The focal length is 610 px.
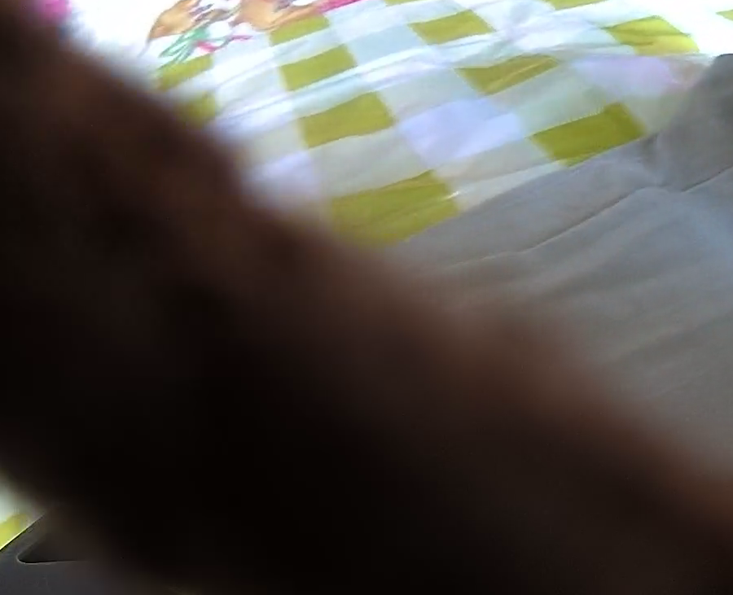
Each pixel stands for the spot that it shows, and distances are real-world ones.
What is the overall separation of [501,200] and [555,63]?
0.153 metres

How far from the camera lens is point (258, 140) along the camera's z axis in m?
0.366

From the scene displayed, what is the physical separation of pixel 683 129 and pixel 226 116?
30.1cm

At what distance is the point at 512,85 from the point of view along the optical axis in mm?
343

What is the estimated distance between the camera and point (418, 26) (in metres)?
0.456

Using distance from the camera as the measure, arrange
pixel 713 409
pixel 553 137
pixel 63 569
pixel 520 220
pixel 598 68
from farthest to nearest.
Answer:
pixel 598 68, pixel 553 137, pixel 520 220, pixel 713 409, pixel 63 569

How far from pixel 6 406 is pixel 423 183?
0.751ft

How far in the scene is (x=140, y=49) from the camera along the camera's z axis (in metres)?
0.635

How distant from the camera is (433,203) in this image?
10.80 inches

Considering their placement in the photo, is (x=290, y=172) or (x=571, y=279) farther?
(x=290, y=172)

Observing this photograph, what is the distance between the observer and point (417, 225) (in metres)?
0.264

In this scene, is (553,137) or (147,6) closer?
(553,137)

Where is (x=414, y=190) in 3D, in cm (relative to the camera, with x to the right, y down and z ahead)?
(2.2, -5.1, 28.5)

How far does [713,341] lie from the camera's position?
163 millimetres

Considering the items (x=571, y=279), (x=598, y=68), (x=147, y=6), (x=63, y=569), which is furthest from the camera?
(x=147, y=6)

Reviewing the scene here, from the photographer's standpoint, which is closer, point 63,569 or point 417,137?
point 63,569

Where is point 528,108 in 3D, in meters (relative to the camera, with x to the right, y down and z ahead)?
(0.087, -0.106, 0.317)

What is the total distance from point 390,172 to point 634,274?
0.477ft

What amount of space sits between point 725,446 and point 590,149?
0.185 metres

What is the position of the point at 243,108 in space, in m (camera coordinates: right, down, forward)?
(-0.092, -0.135, 0.419)

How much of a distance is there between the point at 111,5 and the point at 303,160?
793 millimetres

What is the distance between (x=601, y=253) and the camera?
8.13 inches

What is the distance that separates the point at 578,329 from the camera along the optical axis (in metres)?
0.184
